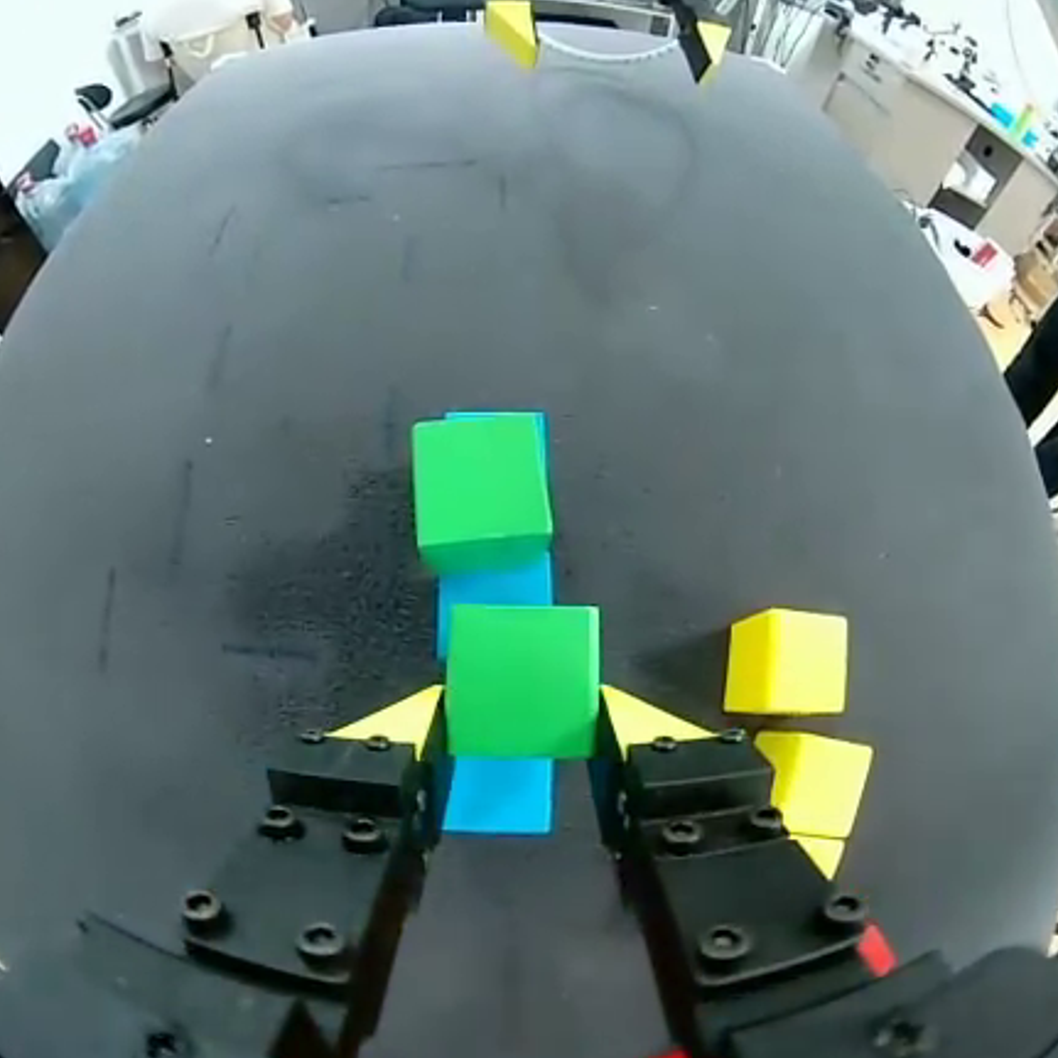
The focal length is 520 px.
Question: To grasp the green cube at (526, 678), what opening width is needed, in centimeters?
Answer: Close to 3.1 cm.

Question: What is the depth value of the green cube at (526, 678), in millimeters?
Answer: The green cube at (526, 678) sits about 98 mm away.

